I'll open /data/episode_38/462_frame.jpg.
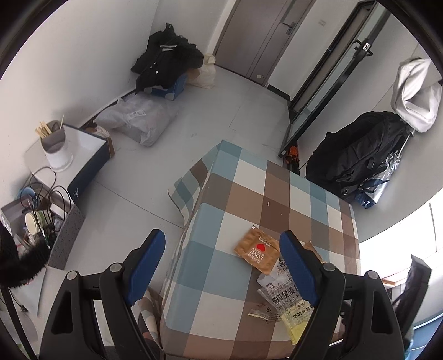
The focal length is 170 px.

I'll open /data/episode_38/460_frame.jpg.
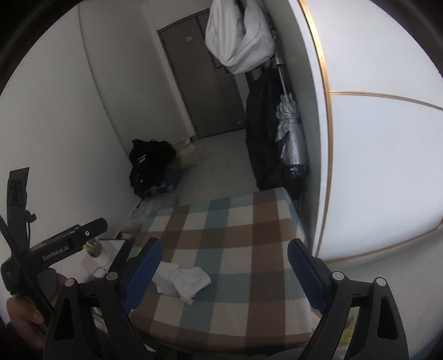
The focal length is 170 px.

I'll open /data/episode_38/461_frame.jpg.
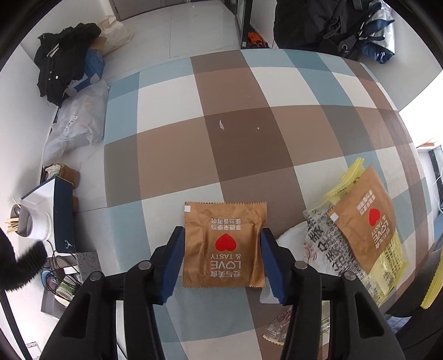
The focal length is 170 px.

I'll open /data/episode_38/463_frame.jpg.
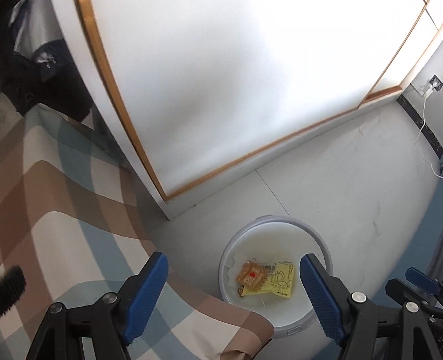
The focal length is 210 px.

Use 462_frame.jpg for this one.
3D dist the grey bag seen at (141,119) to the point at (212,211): 70.7 cm
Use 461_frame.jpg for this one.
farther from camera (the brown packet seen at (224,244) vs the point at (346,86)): the point at (346,86)
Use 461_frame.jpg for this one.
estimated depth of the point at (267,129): 14.6 cm
